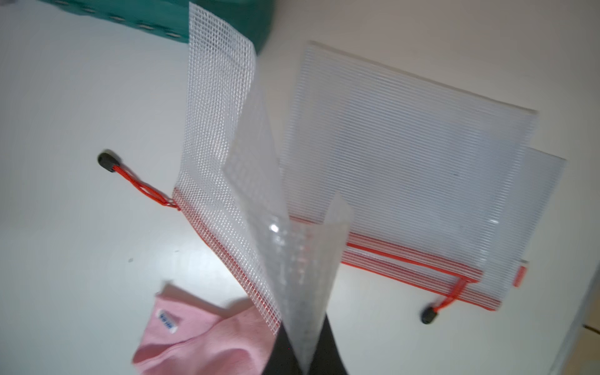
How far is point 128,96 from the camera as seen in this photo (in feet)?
0.699

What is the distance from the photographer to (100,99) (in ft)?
0.699

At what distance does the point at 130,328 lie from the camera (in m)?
0.252

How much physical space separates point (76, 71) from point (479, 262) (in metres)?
0.473

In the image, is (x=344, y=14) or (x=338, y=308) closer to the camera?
(x=344, y=14)

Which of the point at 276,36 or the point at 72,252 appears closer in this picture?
the point at 276,36

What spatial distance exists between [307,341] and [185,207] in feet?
0.669

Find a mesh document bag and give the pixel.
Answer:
(227, 146)

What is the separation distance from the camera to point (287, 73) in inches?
8.29

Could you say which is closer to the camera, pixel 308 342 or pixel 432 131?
pixel 308 342

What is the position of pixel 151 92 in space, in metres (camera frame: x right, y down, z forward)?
(-0.151, -0.088, 0.213)

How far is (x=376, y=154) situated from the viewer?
8.78 inches

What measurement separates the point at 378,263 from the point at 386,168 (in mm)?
101

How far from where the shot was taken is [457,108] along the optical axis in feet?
0.716

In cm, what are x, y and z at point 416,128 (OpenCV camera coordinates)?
(12.1, -5.6, 22.0)

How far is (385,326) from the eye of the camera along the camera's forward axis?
258 mm

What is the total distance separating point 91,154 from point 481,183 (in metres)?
0.420

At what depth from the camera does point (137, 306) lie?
24.9 centimetres
